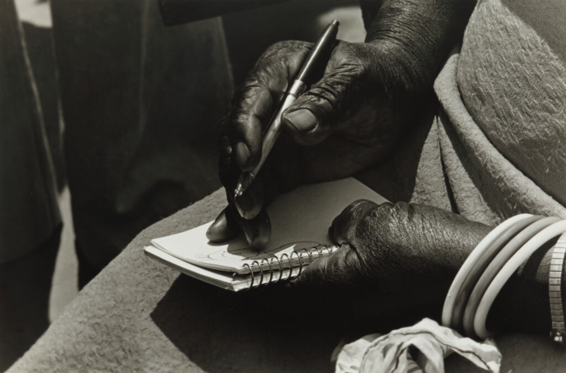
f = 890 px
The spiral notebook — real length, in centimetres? around 13.4 cm
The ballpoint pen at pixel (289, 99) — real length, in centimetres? around 13.0 cm
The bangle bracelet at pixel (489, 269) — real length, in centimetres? around 6.5 cm
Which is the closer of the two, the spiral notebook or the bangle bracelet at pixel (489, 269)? the bangle bracelet
